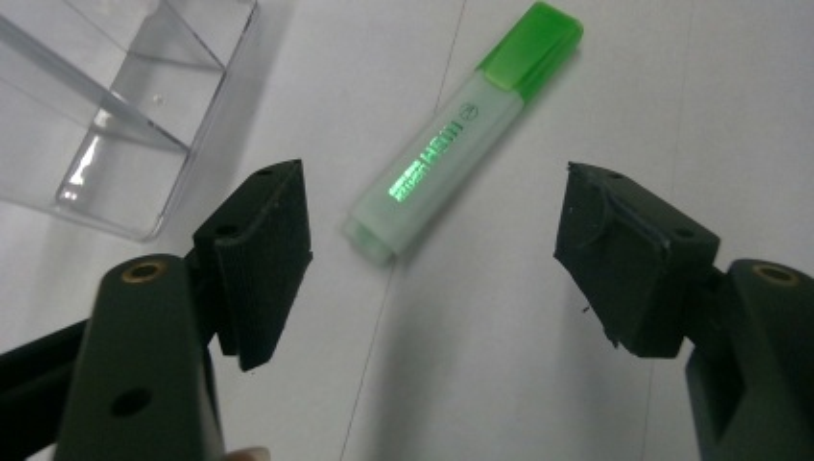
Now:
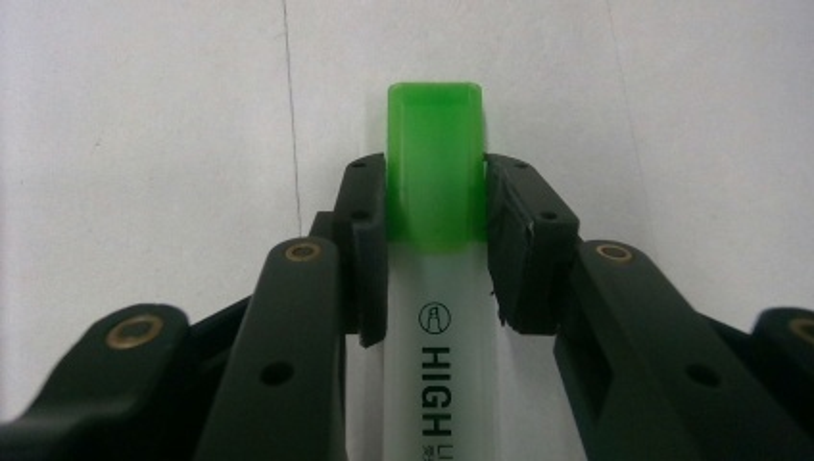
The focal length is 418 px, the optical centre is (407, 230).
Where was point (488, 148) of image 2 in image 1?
[579, 55]
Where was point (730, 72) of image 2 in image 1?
[778, 47]
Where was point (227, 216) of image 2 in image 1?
[403, 55]
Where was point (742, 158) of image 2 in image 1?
[766, 104]
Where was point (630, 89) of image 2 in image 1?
[694, 43]
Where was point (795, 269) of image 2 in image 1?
[783, 185]
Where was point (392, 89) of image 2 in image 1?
[529, 0]
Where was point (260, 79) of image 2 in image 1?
out of view
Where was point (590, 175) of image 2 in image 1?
[644, 87]
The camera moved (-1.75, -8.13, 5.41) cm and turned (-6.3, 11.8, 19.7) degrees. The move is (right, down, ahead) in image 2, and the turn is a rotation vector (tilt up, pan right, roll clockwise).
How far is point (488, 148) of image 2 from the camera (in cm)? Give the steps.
In image 1: (579, 55)
Lens distortion: small
Corrected for the turn = (579, 55) rotated by (6.3, -11.8, -19.7) degrees = (418, -26)
Parallax in y = -26 − 148 = -174 px
Pixels from centre = -26 − 230 = -256 px
Depth = (focal length × move down − pixels from centre × move ahead) / parallax = (418 × (-8.13) − (-256) × 5.41) / (-174) = (-3398.34 − (-1384.96)) / (-174) = -2013.38 / (-174) = 11.6 cm
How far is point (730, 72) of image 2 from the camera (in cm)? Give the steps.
In image 1: (778, 47)
Lens distortion: small
Corrected for the turn = (778, 47) rotated by (6.3, -11.8, -19.7) degrees = (585, -77)
Parallax in y = -77 − 72 = -149 px
Pixels from centre = -77 − 230 = -307 px
Depth = (focal length × move down − pixels from centre × move ahead) / parallax = (418 × (-8.13) − (-307) × 5.41) / (-149) = (-3398.34 − (-1660.87)) / (-149) = -1737.47 / (-149) = 11.7 cm
